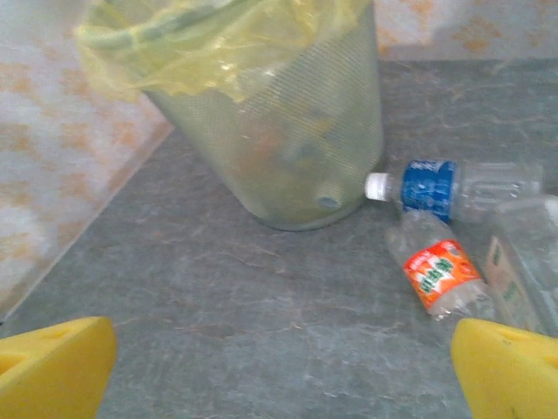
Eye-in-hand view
Prompt: Looking down from my wrist, is the orange-labelled bottle at <440, 275> off to my left? Write 1 for yes and 0 for no.
Response: 0

Prompt: Compute the distance between the fingertips and the bin at <271, 113>. Measure in mm. Write numbers in words.
Response: two hundred six millimetres

Prompt: So is the blue-labelled bottle at <436, 185> left of the fingers, or right of them?
Response: right

Prompt: how far forward along the gripper's axis is the blue-labelled bottle at <436, 185> relative to the finger tips
Measure in mm. Write numbers in words.
Response: two hundred thirty-six millimetres

